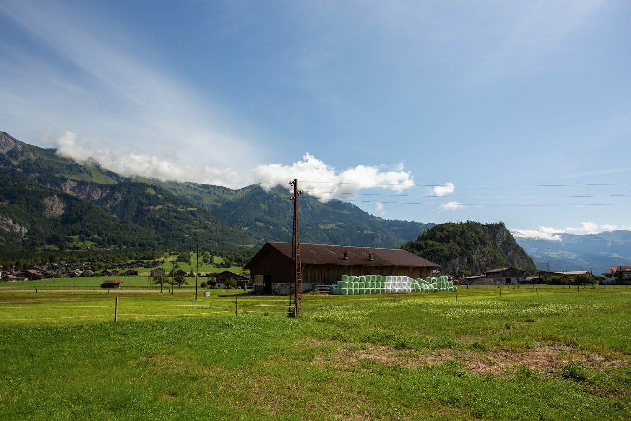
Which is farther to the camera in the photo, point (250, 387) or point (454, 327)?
point (454, 327)

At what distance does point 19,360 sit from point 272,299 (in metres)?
43.7

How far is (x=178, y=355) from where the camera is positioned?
1662 cm

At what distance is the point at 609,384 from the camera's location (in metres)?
12.2

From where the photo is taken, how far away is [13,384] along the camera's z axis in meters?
12.0

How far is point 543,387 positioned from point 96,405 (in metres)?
13.7

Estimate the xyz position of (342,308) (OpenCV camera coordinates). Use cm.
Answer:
(280, 1008, 3847)

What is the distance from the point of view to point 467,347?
18516 millimetres

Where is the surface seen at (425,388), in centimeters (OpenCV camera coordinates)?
(366, 590, 1239)

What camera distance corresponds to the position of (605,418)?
9.69 meters

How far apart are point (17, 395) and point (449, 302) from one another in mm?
43461

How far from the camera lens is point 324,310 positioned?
120ft

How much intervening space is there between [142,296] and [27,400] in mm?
62659

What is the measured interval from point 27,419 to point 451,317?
26845 millimetres

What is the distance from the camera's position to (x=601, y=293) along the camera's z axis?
6262cm

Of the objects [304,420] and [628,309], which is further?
[628,309]

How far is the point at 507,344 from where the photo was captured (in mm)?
18859

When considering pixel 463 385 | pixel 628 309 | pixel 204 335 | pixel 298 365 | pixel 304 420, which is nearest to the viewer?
pixel 304 420

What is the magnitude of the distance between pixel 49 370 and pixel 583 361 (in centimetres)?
2080

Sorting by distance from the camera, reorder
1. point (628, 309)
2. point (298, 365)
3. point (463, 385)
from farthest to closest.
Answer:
point (628, 309)
point (298, 365)
point (463, 385)

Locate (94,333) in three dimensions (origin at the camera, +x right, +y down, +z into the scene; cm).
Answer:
(-1185, 658, 1998)

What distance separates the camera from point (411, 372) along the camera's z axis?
14148 millimetres

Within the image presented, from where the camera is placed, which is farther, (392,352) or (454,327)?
(454,327)
